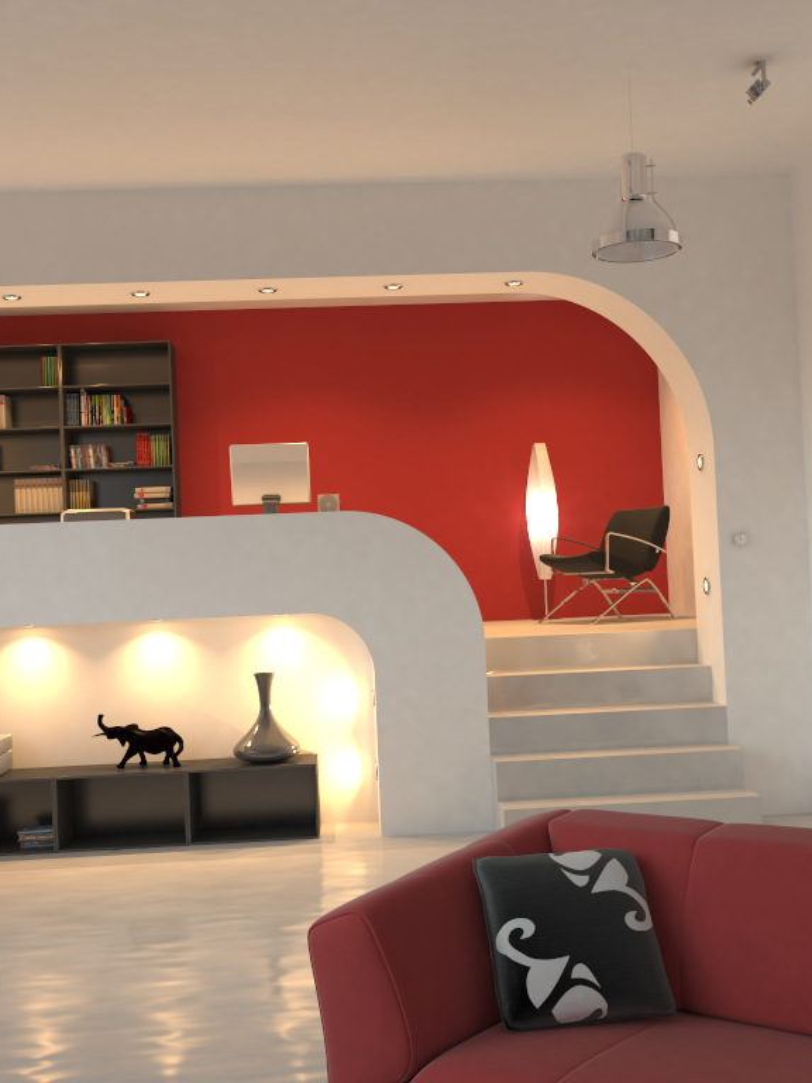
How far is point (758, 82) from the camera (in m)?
5.28
